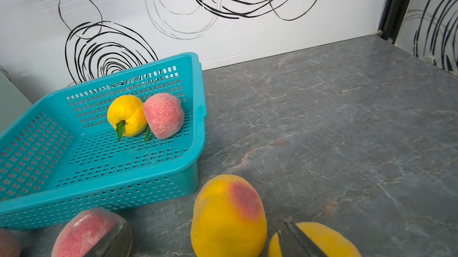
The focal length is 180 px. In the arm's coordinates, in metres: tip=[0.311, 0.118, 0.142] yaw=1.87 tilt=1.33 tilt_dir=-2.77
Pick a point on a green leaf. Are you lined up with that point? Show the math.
Green leaf: at (120, 126)
Where the gripper would land if lowered straight down: (238, 254)
Error right in the picture ≈ -0.202 m
Error up in the picture ≈ 0.197 m
Picture right, in the arm's axes = (cos(yaw), sin(yaw)) = (cos(1.87), sin(1.87)) = (-0.295, 0.956)
Picture up, in the arm's axes = (-sin(yaw), cos(yaw)) = (-0.956, -0.295)
Move = error right × picture right + error up × picture up = -0.202 × (-0.295, 0.956) + 0.197 × (-0.956, -0.295) = (-0.129, -0.251) m
New position = tip + move = (0.311, 0.118) + (-0.129, -0.251) = (0.182, -0.133) m
Distance to move = √((-0.129)² + (-0.251)²) = 0.282 m
Lined up (within 0.02 m)? 0.282 ≥ 0.02, so no
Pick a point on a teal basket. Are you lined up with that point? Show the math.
Teal basket: at (57, 167)
Where the gripper would land if lowered straight down: (238, 254)
Error right in the picture ≈ -0.347 m
Error up in the picture ≈ 0.158 m
Picture right, in the arm's axes = (cos(yaw), sin(yaw)) = (cos(1.87), sin(1.87)) = (-0.295, 0.956)
Picture up, in the arm's axes = (-sin(yaw), cos(yaw)) = (-0.956, -0.295)
Move = error right × picture right + error up × picture up = -0.347 × (-0.295, 0.956) + 0.158 × (-0.956, -0.295) = (-0.049, -0.378) m
New position = tip + move = (0.311, 0.118) + (-0.049, -0.378) = (0.262, -0.260) m
Distance to move = √((-0.049)² + (-0.378)²) = 0.381 m
Lined up (within 0.02 m)? 0.381 ≥ 0.02, so no
